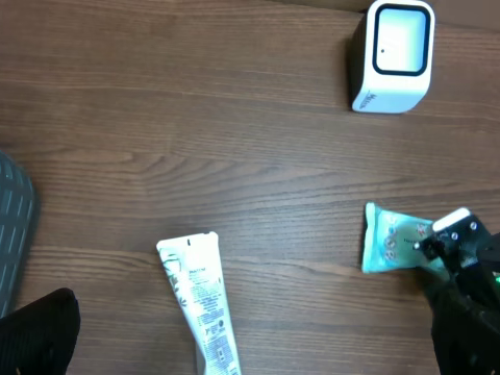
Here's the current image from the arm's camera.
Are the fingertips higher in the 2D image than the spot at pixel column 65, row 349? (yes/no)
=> Yes
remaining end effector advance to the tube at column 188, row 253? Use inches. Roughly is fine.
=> 9 inches
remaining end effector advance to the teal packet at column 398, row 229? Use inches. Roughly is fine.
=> 11 inches
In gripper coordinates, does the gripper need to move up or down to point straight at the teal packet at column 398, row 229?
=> Down
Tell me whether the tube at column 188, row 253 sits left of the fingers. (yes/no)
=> Yes
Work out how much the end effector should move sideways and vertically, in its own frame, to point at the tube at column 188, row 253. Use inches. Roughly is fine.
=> Left by 3 inches; down by 6 inches
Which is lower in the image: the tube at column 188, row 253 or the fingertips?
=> The fingertips
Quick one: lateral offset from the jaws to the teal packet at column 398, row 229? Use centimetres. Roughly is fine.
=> Right by 19 centimetres
